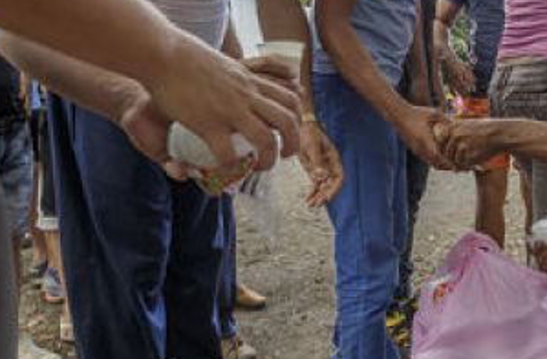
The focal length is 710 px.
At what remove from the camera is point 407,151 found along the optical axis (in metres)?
2.40

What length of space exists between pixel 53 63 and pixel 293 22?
82 centimetres

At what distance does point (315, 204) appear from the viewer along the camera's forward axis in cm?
178

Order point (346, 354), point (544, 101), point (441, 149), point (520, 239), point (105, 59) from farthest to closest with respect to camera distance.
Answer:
point (520, 239) > point (544, 101) > point (346, 354) > point (441, 149) > point (105, 59)

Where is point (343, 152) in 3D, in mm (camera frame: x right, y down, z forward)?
(193, -74, 1955)

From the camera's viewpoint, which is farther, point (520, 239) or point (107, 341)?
point (520, 239)

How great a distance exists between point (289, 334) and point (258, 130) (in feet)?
7.58

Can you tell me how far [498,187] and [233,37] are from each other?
160 cm

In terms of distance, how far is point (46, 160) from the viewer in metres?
3.10

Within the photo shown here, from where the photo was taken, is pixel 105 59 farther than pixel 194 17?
No

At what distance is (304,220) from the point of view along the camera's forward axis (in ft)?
14.8

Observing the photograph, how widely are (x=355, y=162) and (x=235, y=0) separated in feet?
24.6

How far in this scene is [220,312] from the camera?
269 centimetres

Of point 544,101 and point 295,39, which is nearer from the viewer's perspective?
point 295,39

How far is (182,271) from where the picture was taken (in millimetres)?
2032

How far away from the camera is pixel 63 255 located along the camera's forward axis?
5.67 feet

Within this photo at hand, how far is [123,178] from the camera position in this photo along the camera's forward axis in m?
1.61

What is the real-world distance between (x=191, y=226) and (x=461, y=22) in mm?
14244

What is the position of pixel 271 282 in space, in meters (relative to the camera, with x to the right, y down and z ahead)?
(0.00, 0.49, 3.49)

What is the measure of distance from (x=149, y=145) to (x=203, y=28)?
0.78 metres

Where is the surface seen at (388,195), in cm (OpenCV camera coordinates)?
(32, 4, 197)

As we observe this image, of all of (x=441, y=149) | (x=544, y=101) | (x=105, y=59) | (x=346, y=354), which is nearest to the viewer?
(x=105, y=59)

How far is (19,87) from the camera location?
2.60 meters
